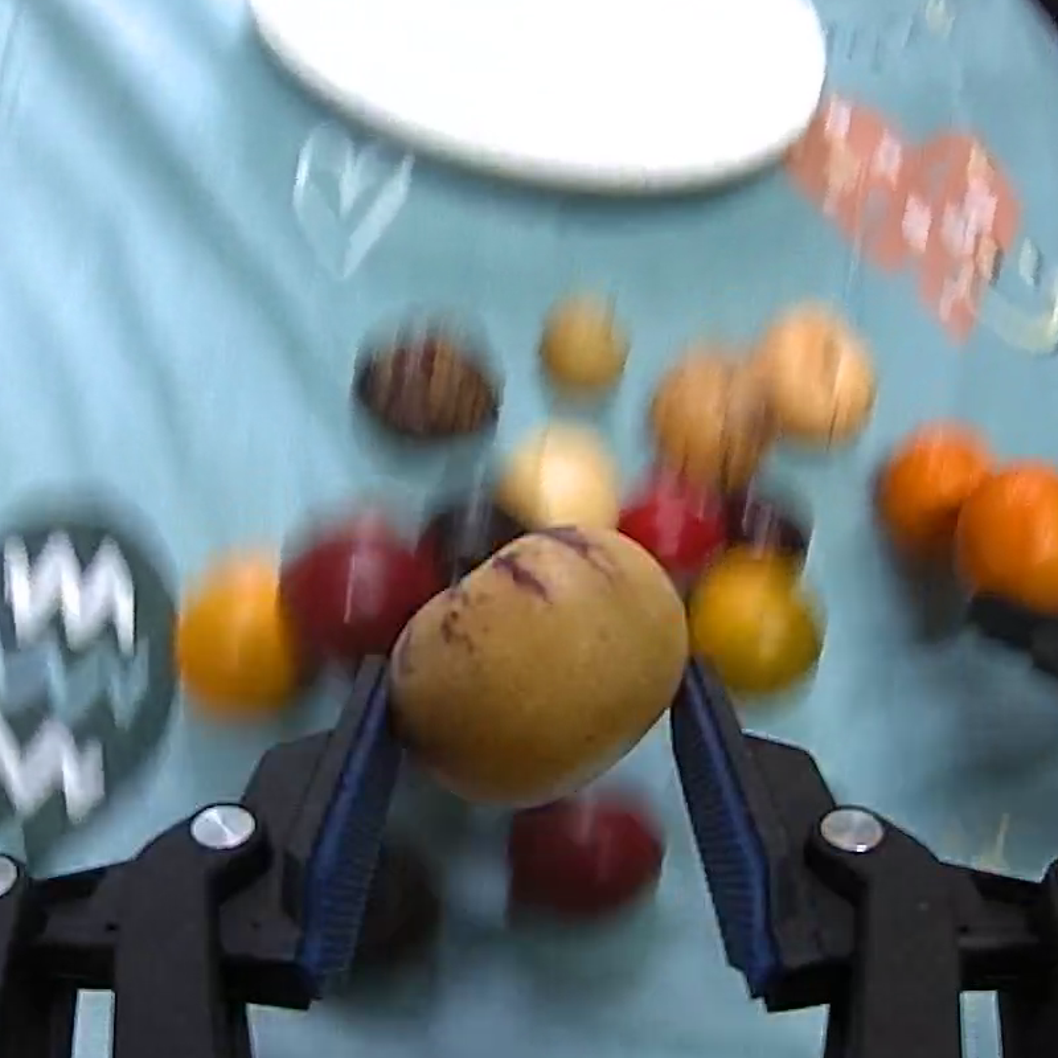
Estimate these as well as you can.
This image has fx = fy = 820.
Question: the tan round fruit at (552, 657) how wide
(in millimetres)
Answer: Roughly 41 mm

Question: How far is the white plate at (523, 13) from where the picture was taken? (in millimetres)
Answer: Roughly 327 mm

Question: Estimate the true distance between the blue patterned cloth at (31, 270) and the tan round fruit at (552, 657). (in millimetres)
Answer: Roughly 241 mm

